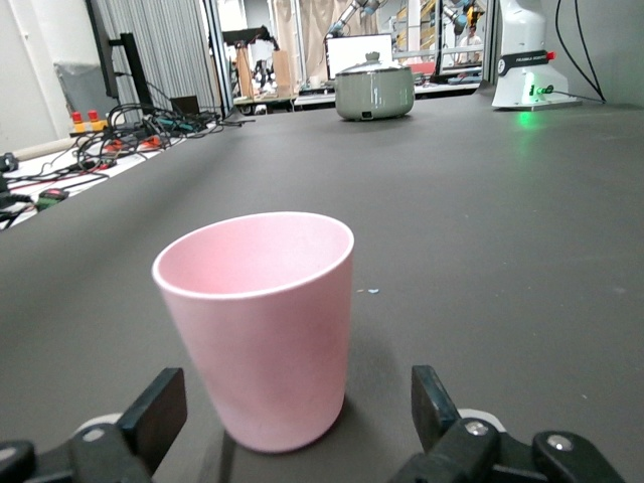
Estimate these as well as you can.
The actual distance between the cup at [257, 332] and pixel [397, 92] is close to 1169 mm.
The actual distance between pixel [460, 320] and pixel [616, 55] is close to 1108 mm.
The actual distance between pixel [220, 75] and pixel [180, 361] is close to 1735 mm.
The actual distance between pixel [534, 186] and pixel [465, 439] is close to 419 mm.
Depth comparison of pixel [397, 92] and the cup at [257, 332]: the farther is pixel [397, 92].
